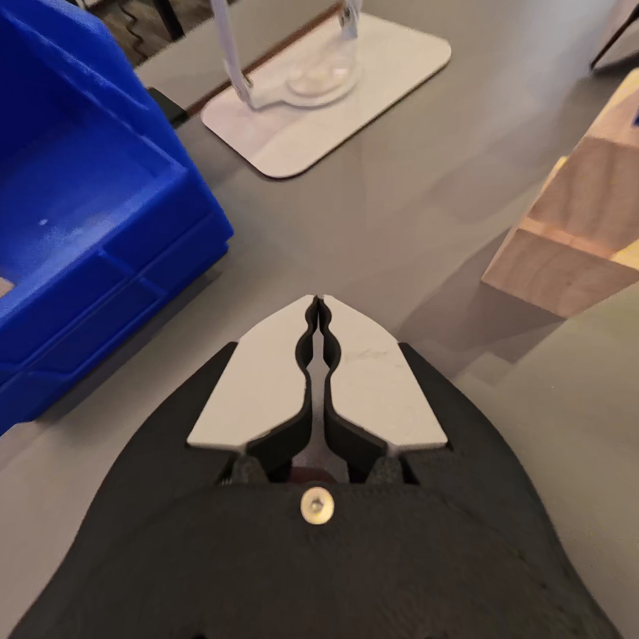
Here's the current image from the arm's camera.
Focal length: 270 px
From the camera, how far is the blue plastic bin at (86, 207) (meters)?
0.234m
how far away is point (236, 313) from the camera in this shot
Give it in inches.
7.6in
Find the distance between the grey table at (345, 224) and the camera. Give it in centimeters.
20.7cm
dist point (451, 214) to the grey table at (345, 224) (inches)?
3.0in
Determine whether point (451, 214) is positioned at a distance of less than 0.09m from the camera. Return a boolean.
false
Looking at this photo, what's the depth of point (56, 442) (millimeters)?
180mm
